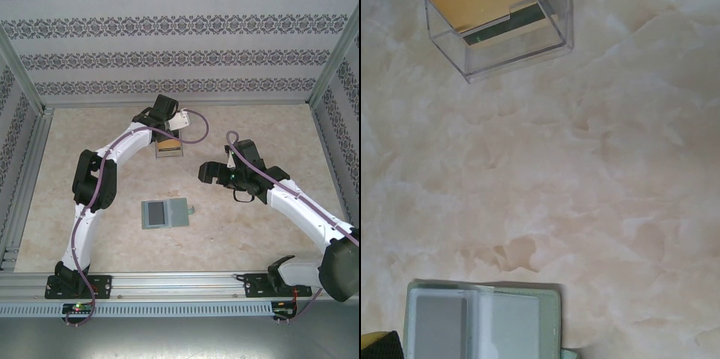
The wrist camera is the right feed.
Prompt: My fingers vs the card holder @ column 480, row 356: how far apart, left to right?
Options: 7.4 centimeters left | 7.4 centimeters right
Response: 7.4 centimeters left

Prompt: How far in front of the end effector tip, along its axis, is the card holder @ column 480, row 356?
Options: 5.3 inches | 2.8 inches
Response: 5.3 inches

